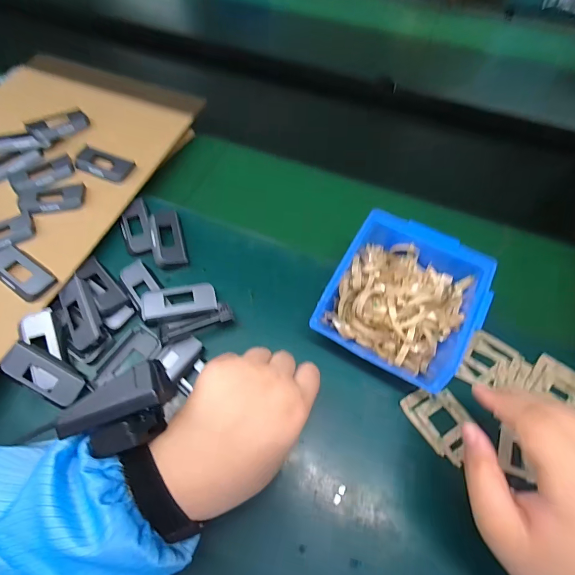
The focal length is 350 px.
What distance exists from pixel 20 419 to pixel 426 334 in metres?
0.395

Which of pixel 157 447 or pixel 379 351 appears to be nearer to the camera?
pixel 157 447

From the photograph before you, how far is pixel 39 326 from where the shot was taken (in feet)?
1.033

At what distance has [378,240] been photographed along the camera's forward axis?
0.382 m

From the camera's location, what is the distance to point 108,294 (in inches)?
13.70

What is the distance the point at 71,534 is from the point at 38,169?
1.315ft

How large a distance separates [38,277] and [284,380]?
0.898ft

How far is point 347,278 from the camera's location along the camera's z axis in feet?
1.175

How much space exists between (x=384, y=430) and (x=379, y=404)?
2.3 centimetres

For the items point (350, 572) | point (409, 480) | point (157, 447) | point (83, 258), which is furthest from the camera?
point (83, 258)

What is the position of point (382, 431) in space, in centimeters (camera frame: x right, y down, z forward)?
(8.3, 12.9, 32.3)

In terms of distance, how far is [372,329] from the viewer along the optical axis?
1.115 feet

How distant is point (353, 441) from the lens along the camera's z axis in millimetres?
316

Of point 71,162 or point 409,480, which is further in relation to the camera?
point 71,162

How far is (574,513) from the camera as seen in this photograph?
0.200 meters

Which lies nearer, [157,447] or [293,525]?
[157,447]

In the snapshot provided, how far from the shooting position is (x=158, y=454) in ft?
0.685

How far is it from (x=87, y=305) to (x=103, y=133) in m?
0.242

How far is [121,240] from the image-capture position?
0.388 m

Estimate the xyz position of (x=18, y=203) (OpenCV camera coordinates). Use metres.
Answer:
(-0.308, -0.095, 0.378)

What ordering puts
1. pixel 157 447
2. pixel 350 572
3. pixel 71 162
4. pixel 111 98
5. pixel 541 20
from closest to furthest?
pixel 157 447 → pixel 350 572 → pixel 71 162 → pixel 111 98 → pixel 541 20

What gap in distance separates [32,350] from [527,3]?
3.222ft

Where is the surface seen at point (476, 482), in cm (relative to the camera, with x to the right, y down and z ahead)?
(12.0, 12.7, 23.9)
